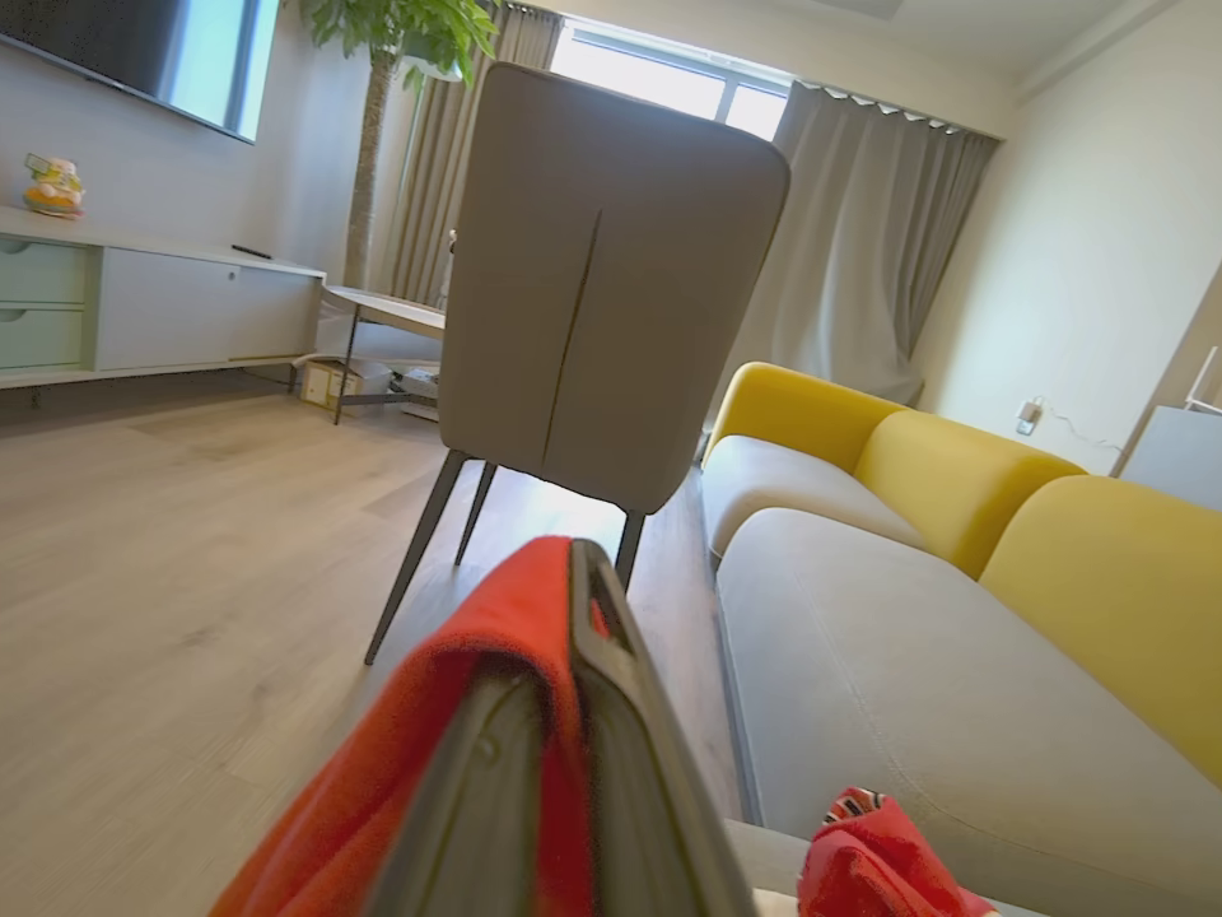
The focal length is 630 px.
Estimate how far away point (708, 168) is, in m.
0.72
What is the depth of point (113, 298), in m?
1.56
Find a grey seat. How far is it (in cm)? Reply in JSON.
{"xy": [620, 208], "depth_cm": 74.5}
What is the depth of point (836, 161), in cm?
310.8
